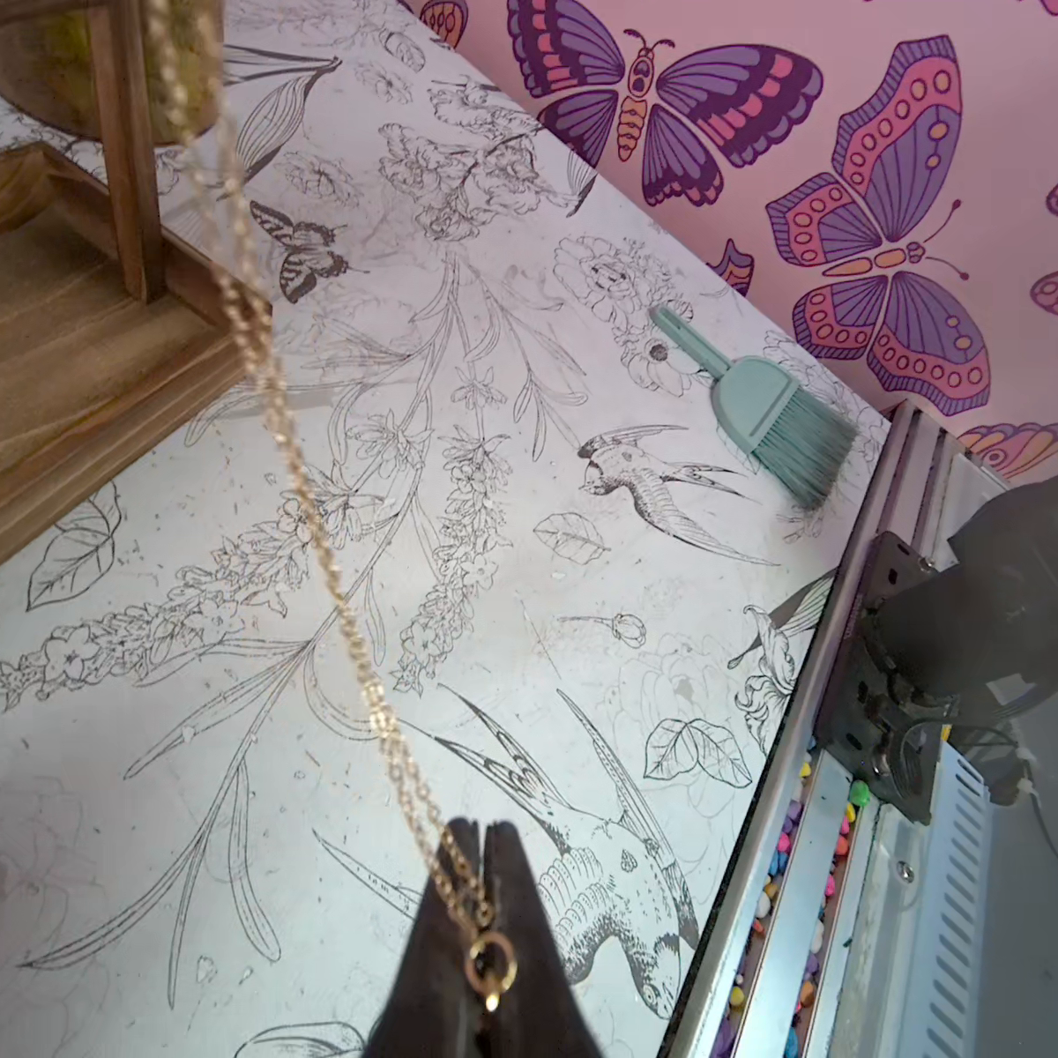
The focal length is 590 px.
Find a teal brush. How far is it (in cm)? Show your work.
Location: (797, 435)
Edge pixels: (660, 305), (838, 475)
Span in pixels = √((838 - 660)² + (475 - 305)²) = 246 px
True span ≈ 19.4 cm
Distance = focal length × true span / span in pixels = 590 × 19.4 / 246 = 46.5 cm
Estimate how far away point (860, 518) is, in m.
0.463
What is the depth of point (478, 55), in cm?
67.6
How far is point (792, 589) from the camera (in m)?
0.398
